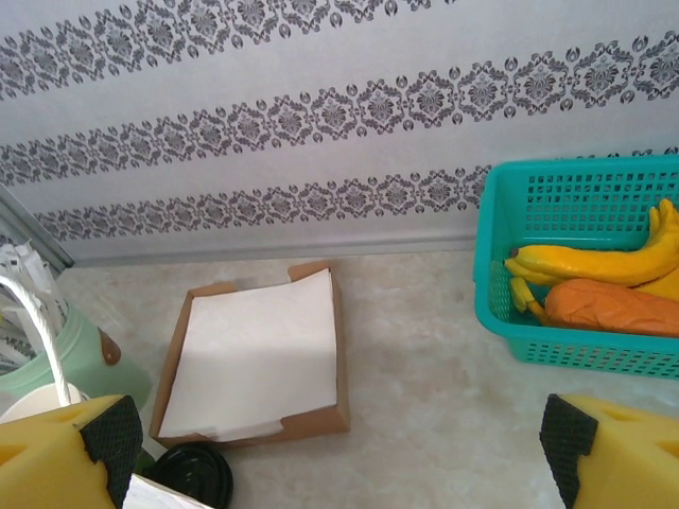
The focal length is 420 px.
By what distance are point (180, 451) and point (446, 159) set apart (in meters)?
0.462

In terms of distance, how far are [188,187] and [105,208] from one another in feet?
0.606

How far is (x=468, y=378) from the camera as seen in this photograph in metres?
0.455

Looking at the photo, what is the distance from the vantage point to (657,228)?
0.476 m

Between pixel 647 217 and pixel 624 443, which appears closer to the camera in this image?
pixel 624 443

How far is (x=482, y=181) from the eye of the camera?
557 mm

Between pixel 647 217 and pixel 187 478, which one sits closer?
pixel 187 478

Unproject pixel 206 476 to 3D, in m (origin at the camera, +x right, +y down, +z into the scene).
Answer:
(-0.135, 0.220, 0.419)

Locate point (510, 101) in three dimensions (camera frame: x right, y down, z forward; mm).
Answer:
(196, -181, 476)

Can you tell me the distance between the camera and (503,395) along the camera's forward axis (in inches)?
17.03

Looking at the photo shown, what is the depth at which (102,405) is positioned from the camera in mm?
84

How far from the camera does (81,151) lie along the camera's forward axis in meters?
0.639

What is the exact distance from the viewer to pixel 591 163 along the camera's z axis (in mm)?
491

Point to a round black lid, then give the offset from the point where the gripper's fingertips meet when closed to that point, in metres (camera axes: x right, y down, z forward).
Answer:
(190,477), offset (-0.153, 0.188, 0.328)

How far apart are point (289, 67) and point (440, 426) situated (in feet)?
1.432

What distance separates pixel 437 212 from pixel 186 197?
1.301ft

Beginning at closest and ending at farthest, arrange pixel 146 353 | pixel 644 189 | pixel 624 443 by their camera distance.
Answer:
pixel 624 443, pixel 644 189, pixel 146 353

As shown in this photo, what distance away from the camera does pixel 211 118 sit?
560mm
